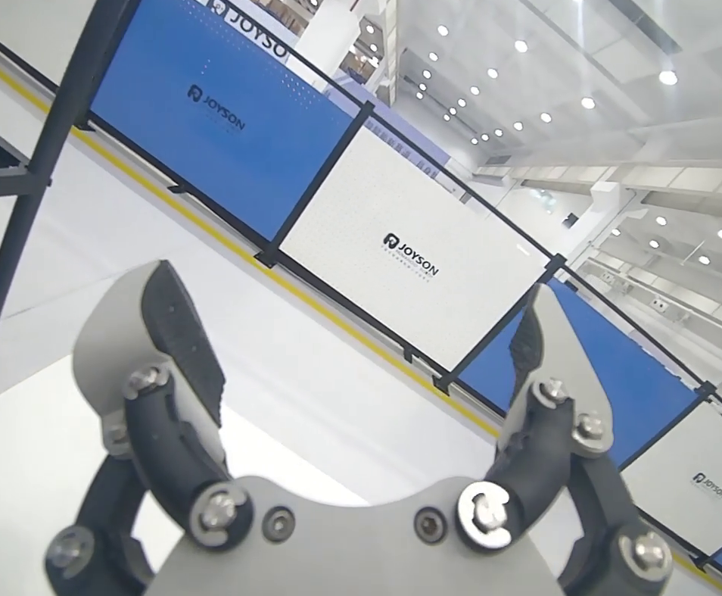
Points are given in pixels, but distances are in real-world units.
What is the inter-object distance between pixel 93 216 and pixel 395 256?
163.7cm

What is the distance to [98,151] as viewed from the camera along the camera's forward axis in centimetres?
204.7

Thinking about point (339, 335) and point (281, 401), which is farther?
point (339, 335)

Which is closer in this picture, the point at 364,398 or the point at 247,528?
the point at 247,528

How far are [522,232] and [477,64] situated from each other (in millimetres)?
5765

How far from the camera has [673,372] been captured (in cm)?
235.5

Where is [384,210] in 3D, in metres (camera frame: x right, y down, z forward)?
(0.151, -0.539, 2.211)

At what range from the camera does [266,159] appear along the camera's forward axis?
215.4cm

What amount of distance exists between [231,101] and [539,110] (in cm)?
652.2

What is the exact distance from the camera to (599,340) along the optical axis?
2.328m

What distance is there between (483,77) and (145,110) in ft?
20.617

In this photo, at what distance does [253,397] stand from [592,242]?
24.247 feet

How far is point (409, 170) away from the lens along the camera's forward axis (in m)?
2.112

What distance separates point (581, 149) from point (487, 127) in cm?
188.1

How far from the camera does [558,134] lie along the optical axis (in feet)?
21.908

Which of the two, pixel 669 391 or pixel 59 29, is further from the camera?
pixel 669 391

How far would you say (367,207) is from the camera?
221.0cm

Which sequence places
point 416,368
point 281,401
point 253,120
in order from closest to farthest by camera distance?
point 281,401 → point 253,120 → point 416,368

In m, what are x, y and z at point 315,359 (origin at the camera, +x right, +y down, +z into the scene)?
(-0.235, 0.318, 1.909)

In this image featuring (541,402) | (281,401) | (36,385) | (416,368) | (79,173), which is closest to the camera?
(541,402)

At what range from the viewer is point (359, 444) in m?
1.619

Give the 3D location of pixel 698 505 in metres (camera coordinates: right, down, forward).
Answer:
(2.539, 1.577, 2.622)

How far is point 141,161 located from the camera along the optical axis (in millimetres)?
2310
